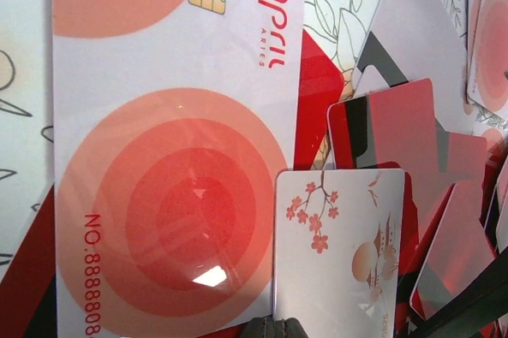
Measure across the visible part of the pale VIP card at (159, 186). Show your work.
Physical size ≈ 4.6 cm
Opposite edges: (55, 186), (273, 186)
Size in pixels = 273 - 55 = 218 px
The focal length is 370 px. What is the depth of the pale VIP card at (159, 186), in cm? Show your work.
Distance from the camera = focal length * physical size / size in pixels = 370 * 4.6 / 218 = 7.8 cm
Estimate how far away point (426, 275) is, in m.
0.142
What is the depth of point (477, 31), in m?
0.153
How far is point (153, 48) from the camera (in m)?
0.068
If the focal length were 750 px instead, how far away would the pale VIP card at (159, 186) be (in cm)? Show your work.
Distance from the camera = focal length * physical size / size in pixels = 750 * 4.6 / 218 = 15.8 cm
